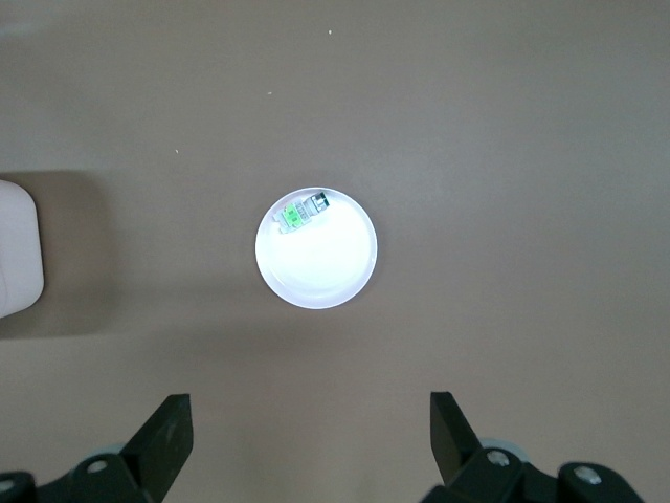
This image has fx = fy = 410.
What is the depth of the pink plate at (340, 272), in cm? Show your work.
Actual size ≈ 18.5 cm
Edges: (255, 248), (377, 248)
Size in pixels = 377 − 255 = 122 px
Distance from the camera = focal length × actual size / size in pixels = 410 × 18.5 / 122 = 62.2 cm
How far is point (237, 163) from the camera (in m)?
0.620
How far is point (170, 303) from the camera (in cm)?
63.7
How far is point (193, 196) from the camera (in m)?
0.624
